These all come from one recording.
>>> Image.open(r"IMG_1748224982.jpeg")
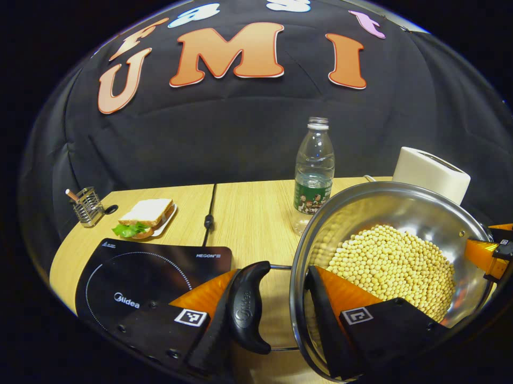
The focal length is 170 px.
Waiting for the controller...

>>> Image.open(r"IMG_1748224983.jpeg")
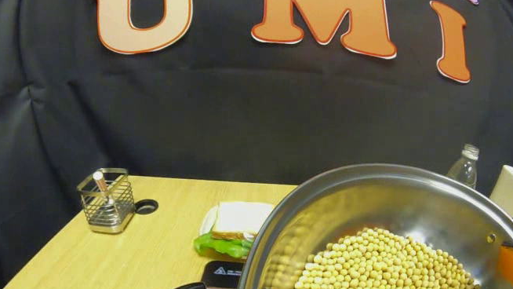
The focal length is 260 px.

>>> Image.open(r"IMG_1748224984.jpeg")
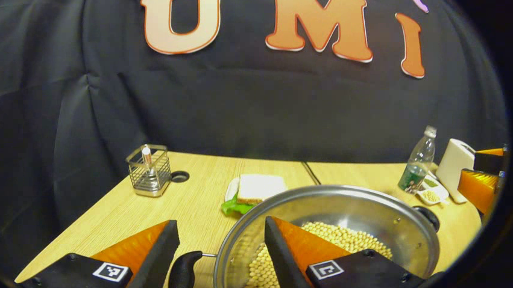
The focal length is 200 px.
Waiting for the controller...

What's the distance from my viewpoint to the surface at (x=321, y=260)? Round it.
Estimated at 8 centimeters.
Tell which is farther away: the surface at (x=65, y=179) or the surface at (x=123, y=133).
The surface at (x=123, y=133), I'd say.
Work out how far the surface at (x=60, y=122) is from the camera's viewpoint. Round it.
Approximately 38 centimeters.
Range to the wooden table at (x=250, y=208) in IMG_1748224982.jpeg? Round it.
Around 41 centimeters.
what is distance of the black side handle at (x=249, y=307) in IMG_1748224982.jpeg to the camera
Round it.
That's 8 centimeters.
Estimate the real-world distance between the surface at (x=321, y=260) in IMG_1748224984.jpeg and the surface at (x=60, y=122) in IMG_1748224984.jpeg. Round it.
Looks like 75 centimeters.
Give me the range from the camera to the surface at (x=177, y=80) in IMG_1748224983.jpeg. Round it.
Roughly 54 centimeters.
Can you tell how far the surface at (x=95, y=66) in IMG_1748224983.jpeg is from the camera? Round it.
I'd estimate 53 centimeters.
